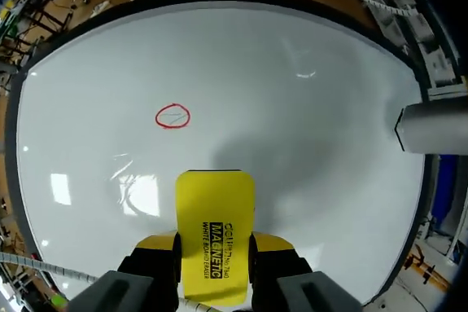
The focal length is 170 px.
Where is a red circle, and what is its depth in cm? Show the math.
Position in the image: (172, 116)
Edge pixels: (172, 103), (172, 129)
Apparent span = 129 − 103 = 26 px
Actual span ≈ 2.6 cm
Depth = focal length × actual span ÷ apparent span = 170 × 2.6 ÷ 26 = 17.0 cm
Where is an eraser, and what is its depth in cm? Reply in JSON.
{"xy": [212, 233], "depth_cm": 9.5}
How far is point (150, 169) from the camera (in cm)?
16.7
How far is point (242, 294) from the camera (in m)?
0.091
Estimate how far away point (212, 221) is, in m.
0.096
